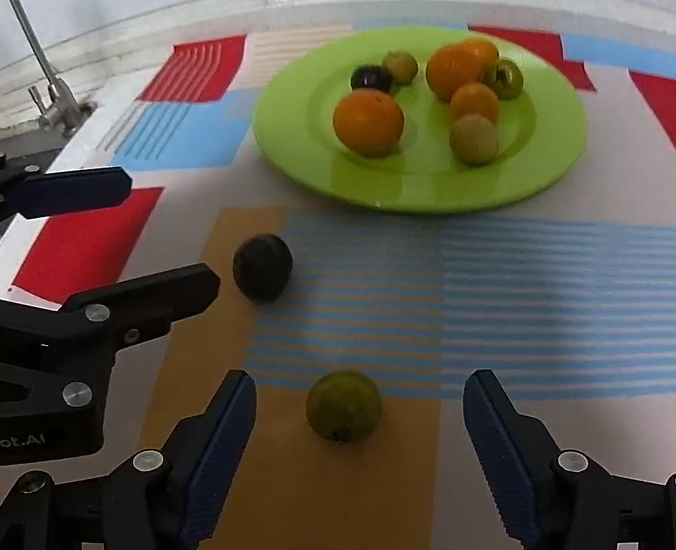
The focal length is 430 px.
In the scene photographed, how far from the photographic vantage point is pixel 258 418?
16.6cm

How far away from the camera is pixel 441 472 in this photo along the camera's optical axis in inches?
5.64

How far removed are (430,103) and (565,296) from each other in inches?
6.33

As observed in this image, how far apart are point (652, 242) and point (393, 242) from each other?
0.145 meters

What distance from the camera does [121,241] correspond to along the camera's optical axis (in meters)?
0.237

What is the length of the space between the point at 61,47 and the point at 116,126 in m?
0.248

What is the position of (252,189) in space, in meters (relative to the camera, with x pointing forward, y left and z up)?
(0.247, 0.051, 0.051)

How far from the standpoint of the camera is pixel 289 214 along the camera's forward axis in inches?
9.01

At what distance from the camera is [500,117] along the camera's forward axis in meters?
0.250

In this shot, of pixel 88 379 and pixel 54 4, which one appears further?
pixel 54 4

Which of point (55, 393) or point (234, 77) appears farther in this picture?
point (234, 77)

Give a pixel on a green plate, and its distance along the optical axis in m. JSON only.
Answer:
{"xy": [547, 148], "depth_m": 0.216}

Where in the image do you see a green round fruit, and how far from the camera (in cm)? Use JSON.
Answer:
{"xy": [343, 404], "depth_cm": 14.2}

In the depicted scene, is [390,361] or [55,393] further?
[390,361]

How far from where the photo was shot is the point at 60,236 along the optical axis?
239 mm

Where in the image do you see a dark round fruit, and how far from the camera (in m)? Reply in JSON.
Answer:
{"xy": [261, 267], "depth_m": 0.184}

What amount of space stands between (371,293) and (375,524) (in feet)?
0.330

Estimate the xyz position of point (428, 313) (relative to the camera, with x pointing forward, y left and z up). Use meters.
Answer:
(0.183, -0.039, -0.017)

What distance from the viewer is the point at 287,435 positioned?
16.0 centimetres

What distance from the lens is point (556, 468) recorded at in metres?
0.071
